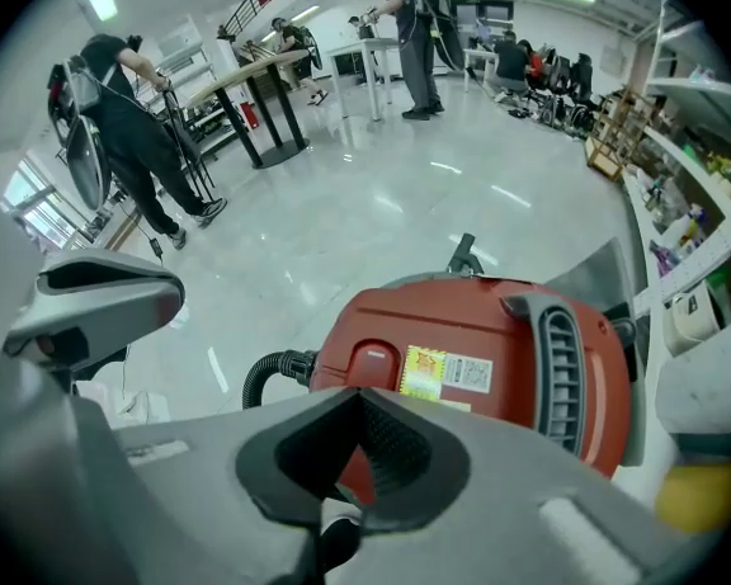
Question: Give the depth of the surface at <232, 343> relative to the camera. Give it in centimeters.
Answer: 61.8 cm.

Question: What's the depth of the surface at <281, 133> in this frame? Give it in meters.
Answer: 1.742 m.

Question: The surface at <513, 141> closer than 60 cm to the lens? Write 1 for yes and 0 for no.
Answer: 0

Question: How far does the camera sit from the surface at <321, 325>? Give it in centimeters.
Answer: 59.8 cm.

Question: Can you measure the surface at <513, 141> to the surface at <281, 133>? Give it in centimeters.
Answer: 233.1 cm.

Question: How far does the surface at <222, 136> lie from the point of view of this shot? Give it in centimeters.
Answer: 215.7 cm.

